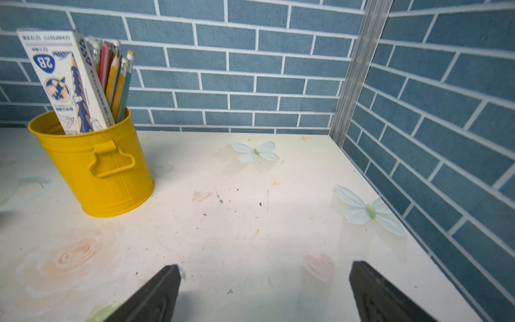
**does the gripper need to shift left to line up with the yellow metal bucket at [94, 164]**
Yes.

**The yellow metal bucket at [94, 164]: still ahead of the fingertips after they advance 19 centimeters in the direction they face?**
No.

